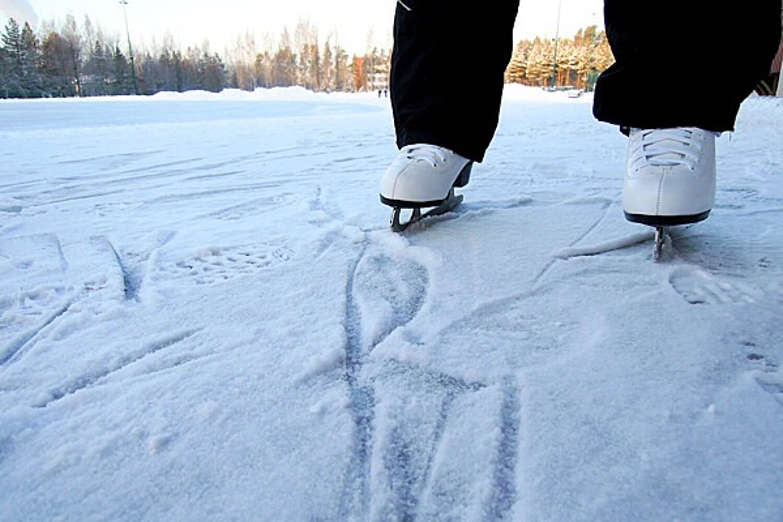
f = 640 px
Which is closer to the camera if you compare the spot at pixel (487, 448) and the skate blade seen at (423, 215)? Comparing the spot at pixel (487, 448) with the skate blade seen at (423, 215), the nearer to the camera is the spot at pixel (487, 448).
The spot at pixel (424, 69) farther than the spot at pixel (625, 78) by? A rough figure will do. The spot at pixel (424, 69) sits deeper in the scene than the spot at pixel (625, 78), by 11cm.
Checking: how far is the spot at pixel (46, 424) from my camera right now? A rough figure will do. As far as I can tell, the spot at pixel (46, 424) is 40cm from the camera.
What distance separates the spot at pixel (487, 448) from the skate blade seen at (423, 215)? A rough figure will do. The actual distance between the spot at pixel (487, 448) and the skate blade seen at (423, 215) is close to 42cm.
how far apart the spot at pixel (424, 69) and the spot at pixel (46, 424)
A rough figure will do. The distance from the spot at pixel (424, 69) to the spot at pixel (46, 424) is 56cm.
